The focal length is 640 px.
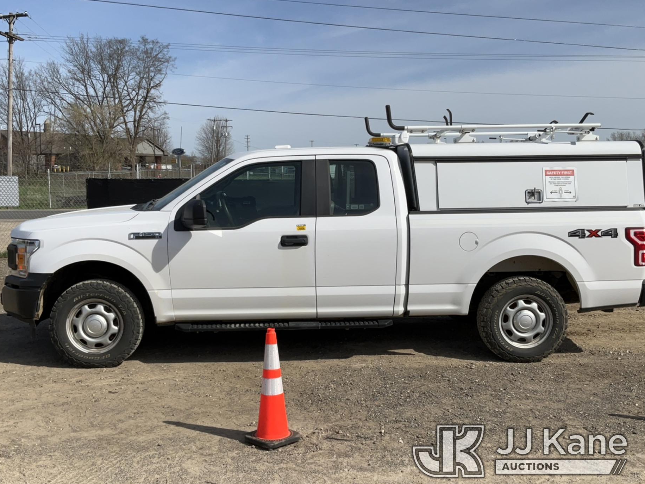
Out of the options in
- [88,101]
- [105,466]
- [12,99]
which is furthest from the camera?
[88,101]

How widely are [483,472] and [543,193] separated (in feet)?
9.81

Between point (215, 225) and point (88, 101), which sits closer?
point (215, 225)

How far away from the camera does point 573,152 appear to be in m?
5.94

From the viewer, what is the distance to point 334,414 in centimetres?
480

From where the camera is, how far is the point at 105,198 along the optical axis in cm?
1489

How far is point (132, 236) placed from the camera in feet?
18.7

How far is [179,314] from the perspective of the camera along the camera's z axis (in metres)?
5.83

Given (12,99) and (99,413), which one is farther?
(12,99)

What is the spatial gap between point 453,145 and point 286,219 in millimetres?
1718

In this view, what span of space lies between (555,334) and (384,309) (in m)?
1.62

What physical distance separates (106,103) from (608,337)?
53.0m

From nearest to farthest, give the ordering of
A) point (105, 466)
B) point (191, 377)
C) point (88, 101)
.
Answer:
1. point (105, 466)
2. point (191, 377)
3. point (88, 101)

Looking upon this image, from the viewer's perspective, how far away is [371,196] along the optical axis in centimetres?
589

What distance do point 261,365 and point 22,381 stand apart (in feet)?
6.94

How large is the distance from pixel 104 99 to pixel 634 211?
5436cm

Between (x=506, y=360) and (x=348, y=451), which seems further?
(x=506, y=360)

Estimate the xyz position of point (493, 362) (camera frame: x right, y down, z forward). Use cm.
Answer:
(163, 115, 611)

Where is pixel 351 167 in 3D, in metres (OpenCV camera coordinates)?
(0.27, -0.69, 5.96)

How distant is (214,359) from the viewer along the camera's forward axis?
6321 millimetres

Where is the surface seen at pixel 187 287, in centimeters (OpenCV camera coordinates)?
(-122, 41, 578)

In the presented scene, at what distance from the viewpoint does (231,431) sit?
4506 millimetres

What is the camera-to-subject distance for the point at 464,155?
19.3ft
